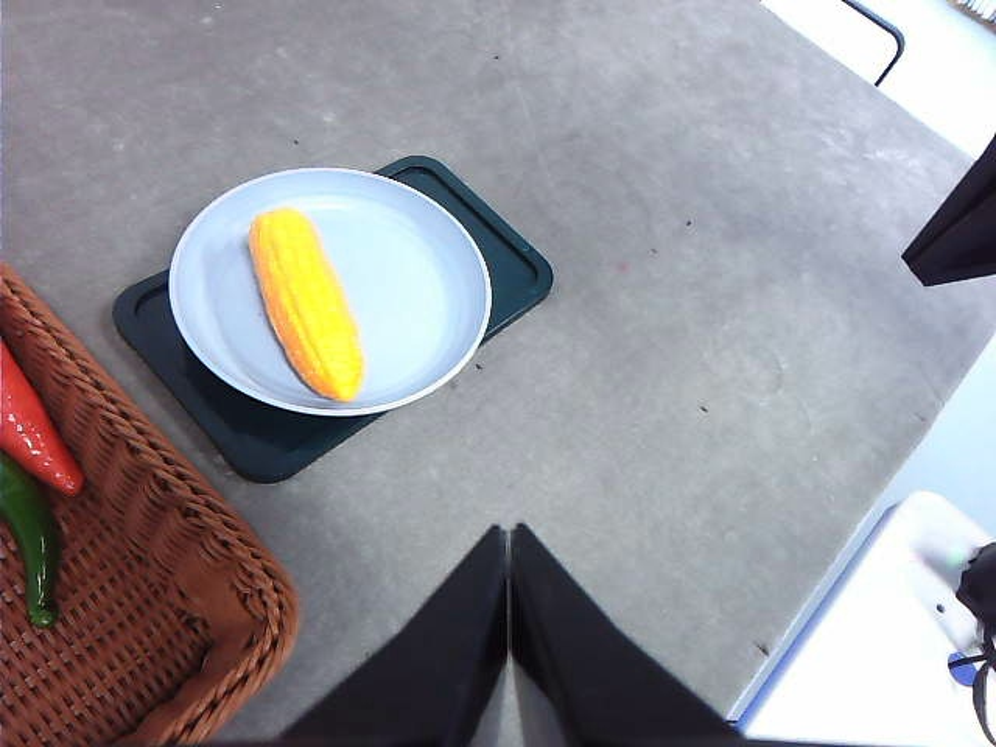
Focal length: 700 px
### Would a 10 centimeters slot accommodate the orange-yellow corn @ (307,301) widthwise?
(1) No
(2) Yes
(2) Yes

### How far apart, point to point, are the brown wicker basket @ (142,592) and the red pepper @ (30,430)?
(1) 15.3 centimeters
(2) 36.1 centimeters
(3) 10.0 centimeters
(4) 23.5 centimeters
(3) 10.0 centimeters

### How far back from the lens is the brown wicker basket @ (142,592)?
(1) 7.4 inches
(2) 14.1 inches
(2) 14.1 inches

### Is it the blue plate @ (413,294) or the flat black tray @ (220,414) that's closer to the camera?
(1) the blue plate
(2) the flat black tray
(2) the flat black tray

